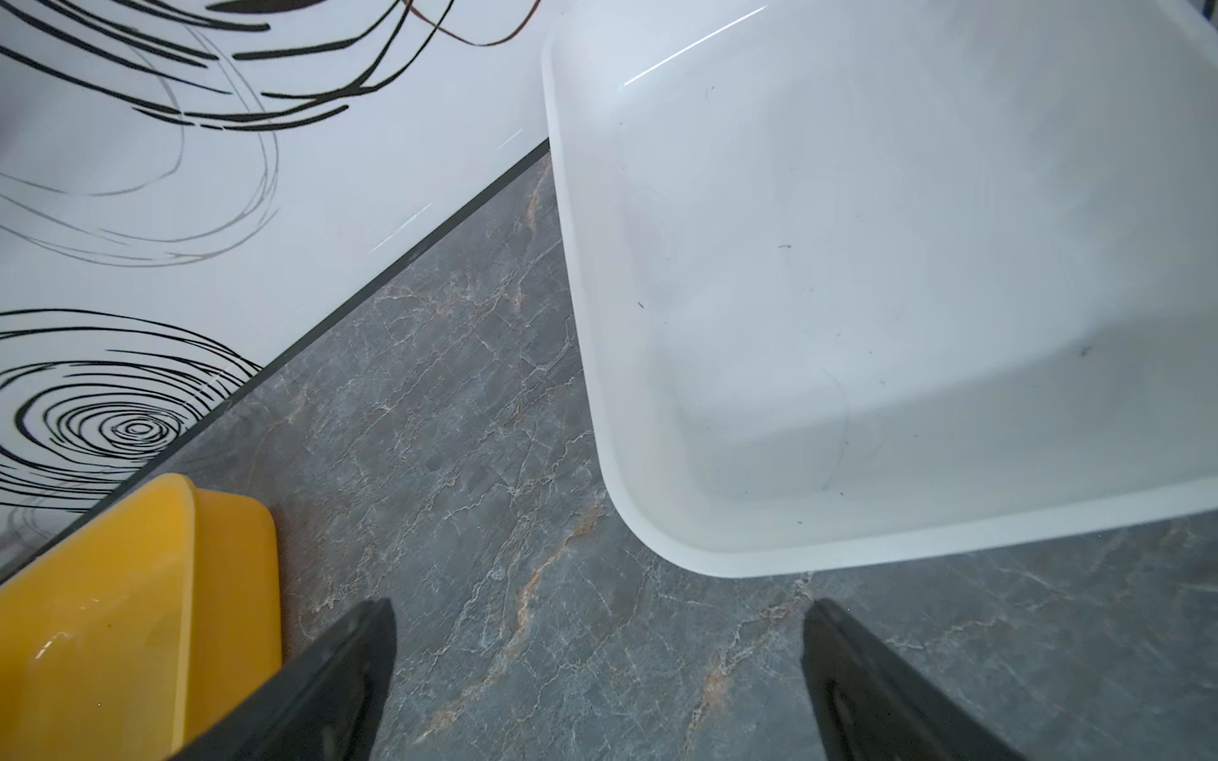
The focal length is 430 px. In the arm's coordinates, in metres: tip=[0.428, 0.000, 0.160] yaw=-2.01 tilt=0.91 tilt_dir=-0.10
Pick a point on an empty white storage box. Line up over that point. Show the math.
Empty white storage box: pixel (857, 264)
Going straight down, the gripper lands at: (710, 586)
Error right in the picture: about 0.096 m
Error up in the picture: about 0.157 m
Picture right, in the arm's axes = (cos(yaw), sin(yaw)) = (cos(-2.01), sin(-2.01)) = (-0.425, -0.905)
Picture up, in the arm's axes = (-sin(yaw), cos(yaw)) = (0.905, -0.425)
Move = error right * picture right + error up * picture up = 0.096 * (-0.425, -0.905) + 0.157 * (0.905, -0.425) = (0.101, -0.154) m
Goal = tip + move = (0.428, 0.000) + (0.101, -0.154) = (0.529, -0.154) m
Length of the move = sqrt(0.101^2 + (-0.154)^2) = 0.184 m
Lined up to begin with (within 0.02 m)? 0.184 >= 0.02, so no
